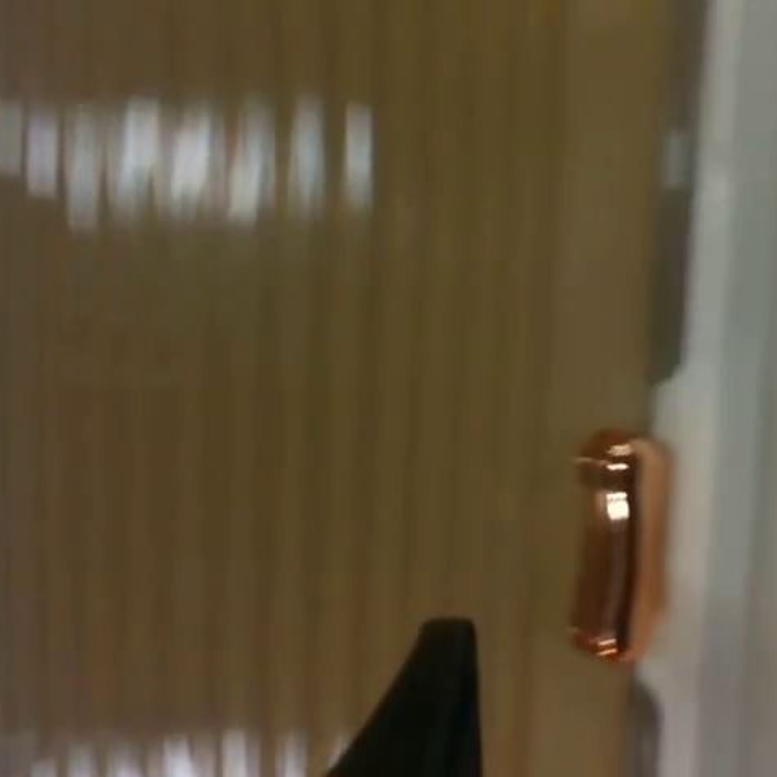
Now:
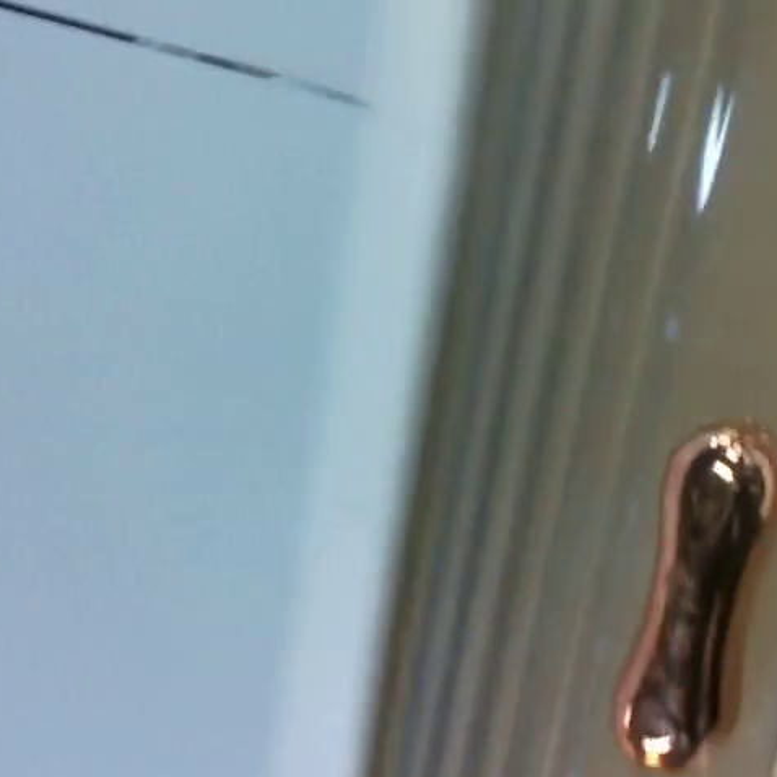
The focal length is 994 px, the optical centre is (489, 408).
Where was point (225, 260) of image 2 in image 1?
out of view
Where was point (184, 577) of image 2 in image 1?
out of view
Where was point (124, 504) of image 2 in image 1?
out of view
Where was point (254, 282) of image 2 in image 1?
out of view
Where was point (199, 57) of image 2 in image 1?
out of view
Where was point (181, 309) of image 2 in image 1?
out of view
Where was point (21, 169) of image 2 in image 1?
out of view
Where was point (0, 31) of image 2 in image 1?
out of view
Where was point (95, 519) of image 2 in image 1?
out of view
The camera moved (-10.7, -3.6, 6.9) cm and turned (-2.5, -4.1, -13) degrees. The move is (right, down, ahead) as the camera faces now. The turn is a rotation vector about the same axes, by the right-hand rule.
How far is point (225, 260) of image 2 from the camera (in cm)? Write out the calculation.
Match in image 1: out of view, so can't triangulate
Depth by eye ≈ 37.3 cm
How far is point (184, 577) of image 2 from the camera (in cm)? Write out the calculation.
Match in image 1: out of view, so can't triangulate
Depth by eye ≈ 41.6 cm
